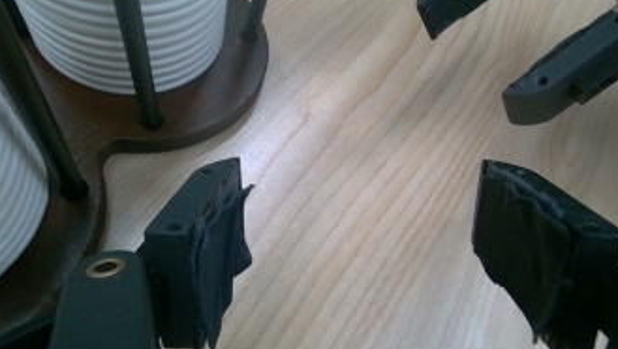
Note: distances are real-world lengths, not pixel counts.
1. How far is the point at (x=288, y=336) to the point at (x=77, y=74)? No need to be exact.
13 centimetres
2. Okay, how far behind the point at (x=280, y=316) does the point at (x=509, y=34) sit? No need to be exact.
12 centimetres
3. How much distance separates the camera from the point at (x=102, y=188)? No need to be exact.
15 centimetres
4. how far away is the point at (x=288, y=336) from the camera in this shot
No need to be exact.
15 centimetres
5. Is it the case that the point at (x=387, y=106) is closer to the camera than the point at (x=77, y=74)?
no
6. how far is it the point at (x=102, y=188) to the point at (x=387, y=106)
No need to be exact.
14 centimetres
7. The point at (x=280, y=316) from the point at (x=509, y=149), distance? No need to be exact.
15 centimetres
